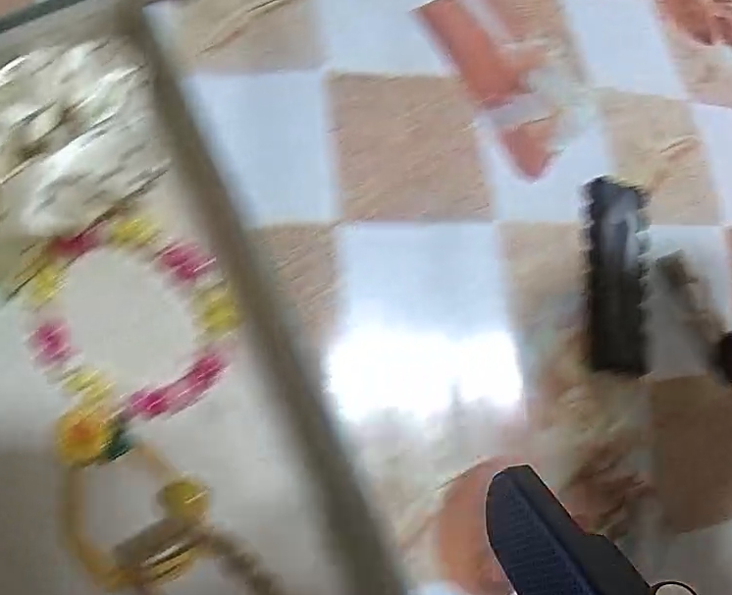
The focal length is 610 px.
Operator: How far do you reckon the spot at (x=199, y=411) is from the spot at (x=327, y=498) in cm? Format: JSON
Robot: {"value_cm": 5.2}
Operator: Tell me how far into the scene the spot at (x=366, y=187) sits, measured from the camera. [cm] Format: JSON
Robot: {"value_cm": 22.9}
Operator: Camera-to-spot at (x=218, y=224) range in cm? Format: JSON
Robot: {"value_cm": 20.3}
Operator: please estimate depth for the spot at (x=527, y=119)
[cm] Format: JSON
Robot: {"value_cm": 25.0}
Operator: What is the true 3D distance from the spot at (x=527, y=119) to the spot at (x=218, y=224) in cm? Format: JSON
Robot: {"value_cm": 14.1}
